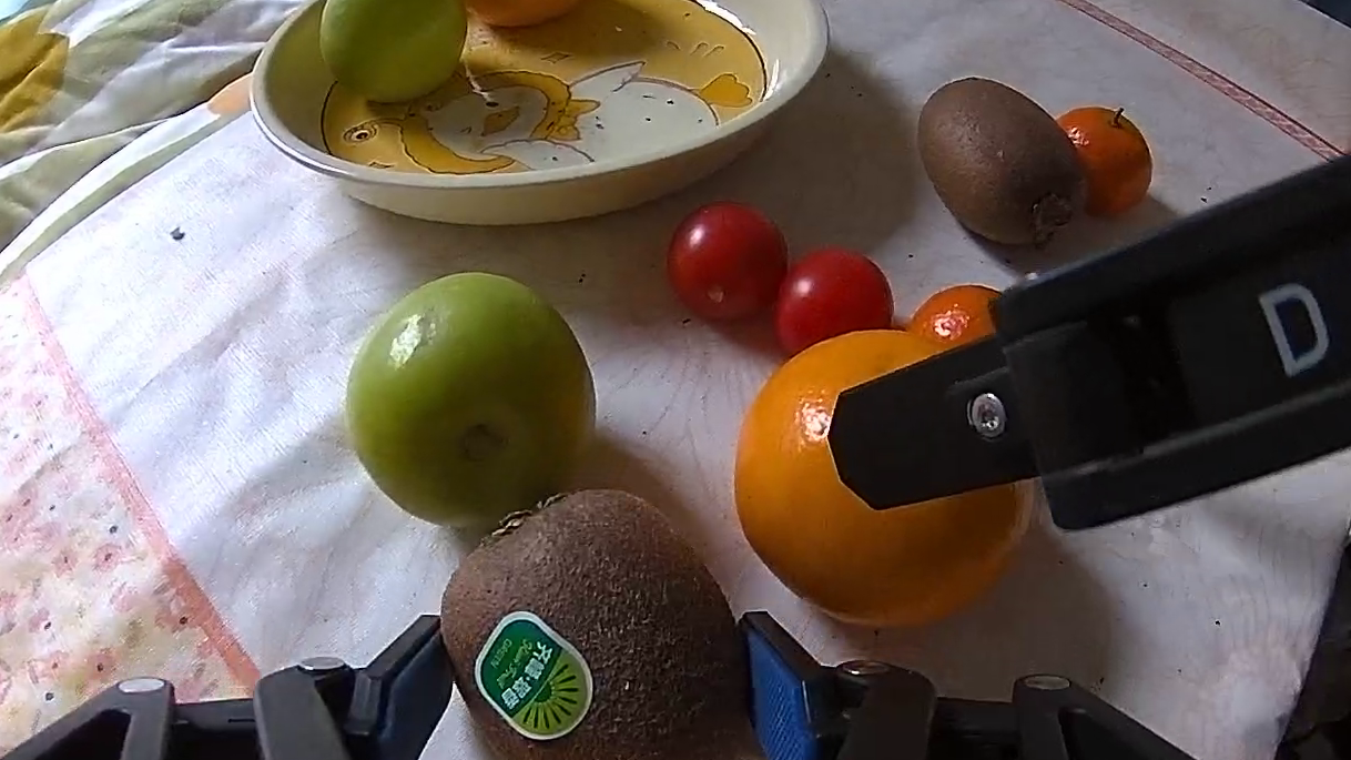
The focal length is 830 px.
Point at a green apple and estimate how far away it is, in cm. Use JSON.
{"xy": [469, 404], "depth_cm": 15.9}
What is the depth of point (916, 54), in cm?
29.6
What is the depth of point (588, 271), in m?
0.23
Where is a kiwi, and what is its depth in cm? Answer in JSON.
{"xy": [648, 720], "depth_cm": 12.3}
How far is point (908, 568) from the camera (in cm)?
13.9
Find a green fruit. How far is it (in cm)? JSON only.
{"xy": [395, 19], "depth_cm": 24.9}
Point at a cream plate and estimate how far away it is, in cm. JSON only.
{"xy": [617, 103], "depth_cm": 27.0}
